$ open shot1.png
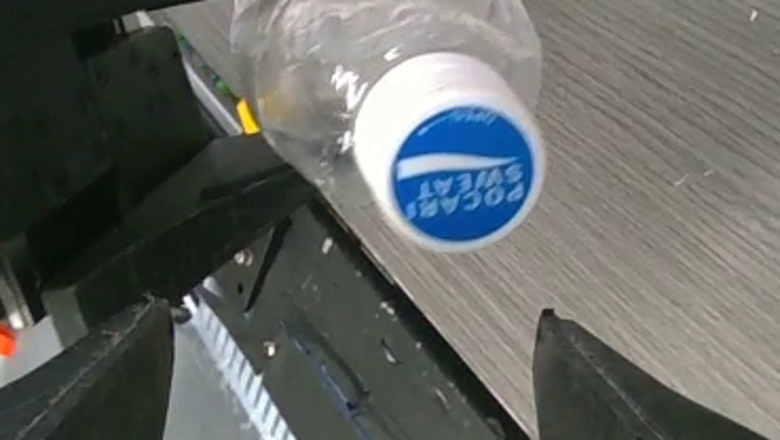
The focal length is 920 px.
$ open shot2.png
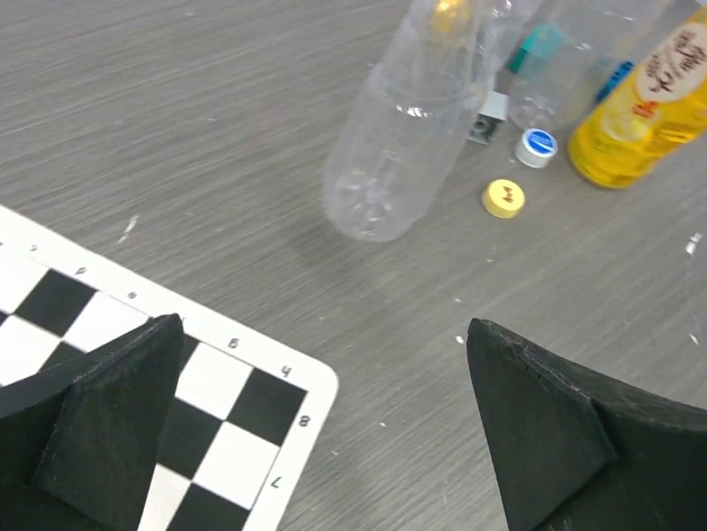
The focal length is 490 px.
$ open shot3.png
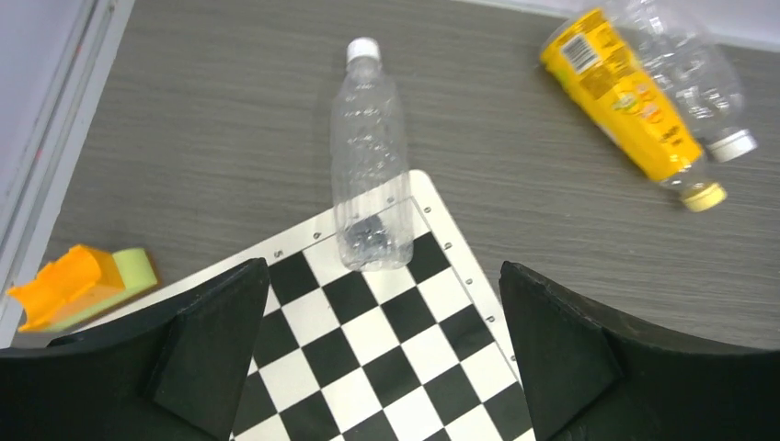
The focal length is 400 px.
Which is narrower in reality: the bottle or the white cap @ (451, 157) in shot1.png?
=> the white cap
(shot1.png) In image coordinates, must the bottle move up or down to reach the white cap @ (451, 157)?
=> down
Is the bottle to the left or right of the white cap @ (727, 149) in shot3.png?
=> left
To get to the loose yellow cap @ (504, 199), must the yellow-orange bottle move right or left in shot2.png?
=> left
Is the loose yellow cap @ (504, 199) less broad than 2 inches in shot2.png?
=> yes
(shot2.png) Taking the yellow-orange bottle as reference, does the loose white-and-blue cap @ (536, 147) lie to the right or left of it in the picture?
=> left
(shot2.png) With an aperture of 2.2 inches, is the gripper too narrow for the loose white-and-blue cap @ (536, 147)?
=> no
